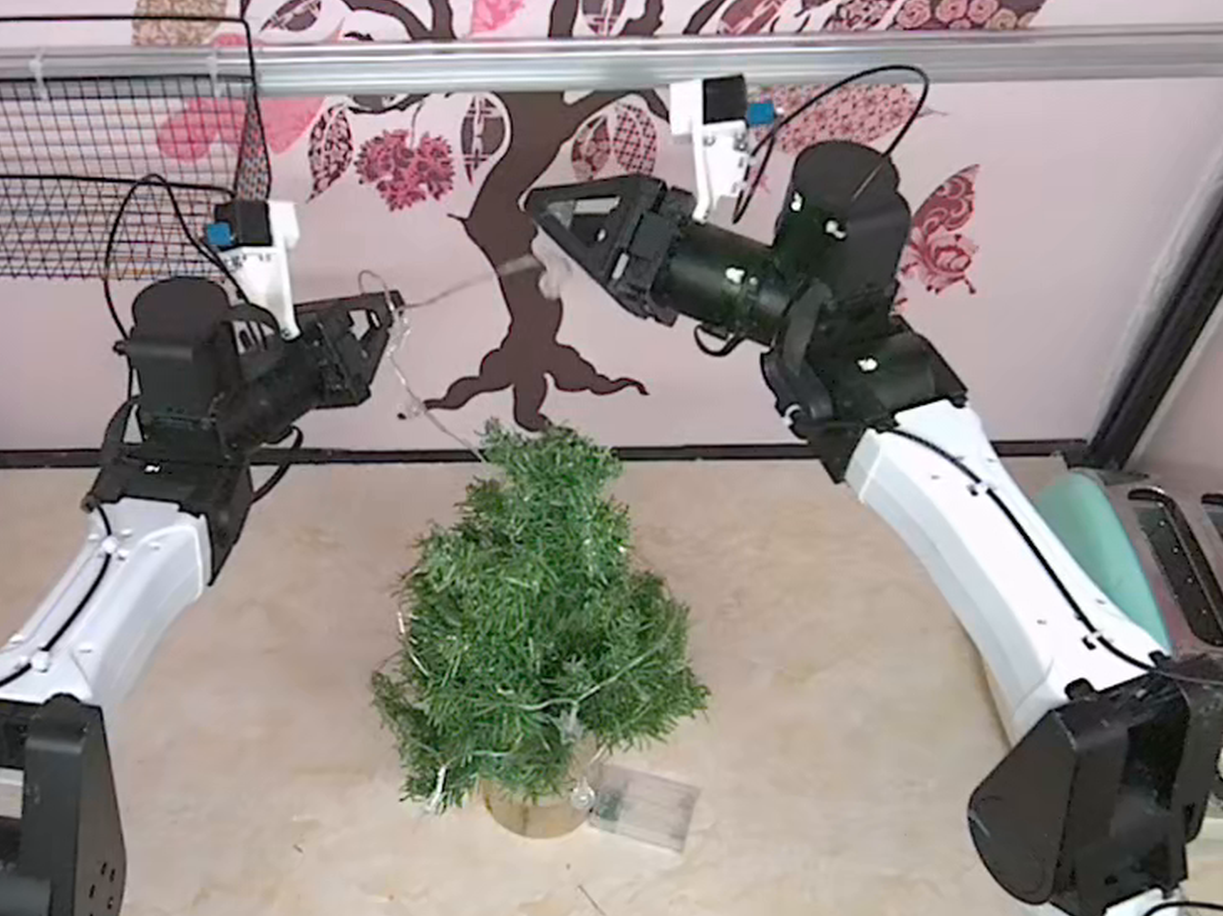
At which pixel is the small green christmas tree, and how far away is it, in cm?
(526, 647), 74.8 cm
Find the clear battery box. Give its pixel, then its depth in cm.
(642, 806), 98.2 cm
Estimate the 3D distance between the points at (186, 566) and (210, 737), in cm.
38.1
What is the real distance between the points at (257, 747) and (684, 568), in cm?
42.8
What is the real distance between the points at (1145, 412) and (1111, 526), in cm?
36.0
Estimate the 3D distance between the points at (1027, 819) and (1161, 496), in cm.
49.0
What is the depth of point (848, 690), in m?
1.06
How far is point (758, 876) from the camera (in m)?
0.95
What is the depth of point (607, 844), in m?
0.97
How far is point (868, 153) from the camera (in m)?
0.66
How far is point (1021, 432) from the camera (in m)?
1.28
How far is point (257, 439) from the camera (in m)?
0.78
